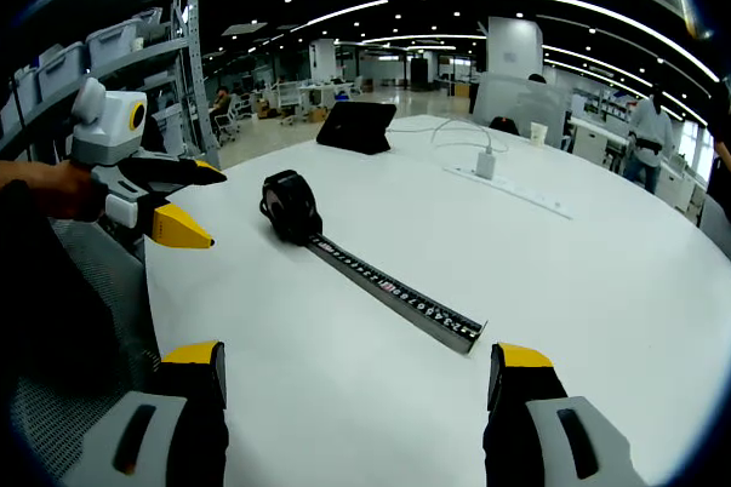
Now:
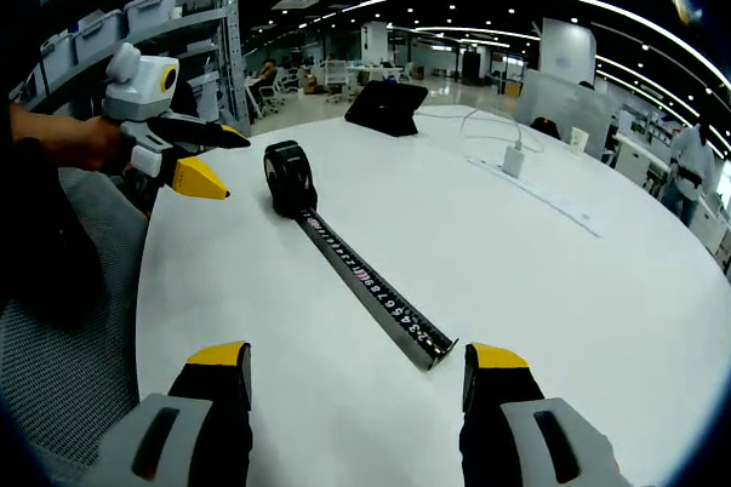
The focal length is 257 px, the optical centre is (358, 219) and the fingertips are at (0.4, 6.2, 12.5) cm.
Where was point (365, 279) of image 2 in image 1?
[392, 289]
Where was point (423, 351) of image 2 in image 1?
[461, 338]
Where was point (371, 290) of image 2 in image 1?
[401, 298]
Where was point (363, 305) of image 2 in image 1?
[396, 313]
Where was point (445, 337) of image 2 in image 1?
[475, 323]
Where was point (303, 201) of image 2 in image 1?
[309, 228]
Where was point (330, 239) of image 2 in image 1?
[347, 259]
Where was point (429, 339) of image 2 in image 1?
[463, 327]
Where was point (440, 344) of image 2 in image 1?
[473, 329]
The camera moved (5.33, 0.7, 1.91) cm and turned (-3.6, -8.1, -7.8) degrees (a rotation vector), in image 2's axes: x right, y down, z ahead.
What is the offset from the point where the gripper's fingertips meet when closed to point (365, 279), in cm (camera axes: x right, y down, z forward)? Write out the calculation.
In image 1: (392, 289)
Lens distortion: small
Without the rotation = (392, 289) rotated by (3.6, 8.1, 7.8) degrees = (420, 280)
Shift in x = 420 − 365 = 55 px
Pixels from centre = 420 − 358 = 62 px
Depth = (focal length × move right − pixels from centre × move ahead) / shift = (257 × 5.33 − 62 × 1.91) / 55 = (1369.81 − 118.42) / 55 = 1251.39 / 55 = 22.8 cm
Right of the camera = (x − centre x) × depth / focal length = (365 − 358) × 22.8 / 257 = 0.6 cm
Down from the camera = (y − centre y) × depth / focal length = (279 − 219) × 22.8 / 257 = 5.3 cm
Offset = (right, down, depth) − fingertips = (0.6, 5.3, 22.8) − (0.4, 6.2, 12.5) = (0.2, -0.9, 10.3) cm
Between the fingers? no
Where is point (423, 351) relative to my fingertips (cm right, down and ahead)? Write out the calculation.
In image 1: (461, 338)
Lens distortion: too large to triangulate
Estimated depth ≈ 16.2 cm
Right of the camera ≈ 4.6 cm
Down from the camera ≈ 9.4 cm
Offset = (right, down, depth) − fingertips = (4.6, 9.4, 16.2) − (0.4, 6.2, 12.5) = (4.2, 3.2, 3.7) cm
Between the fingers? no
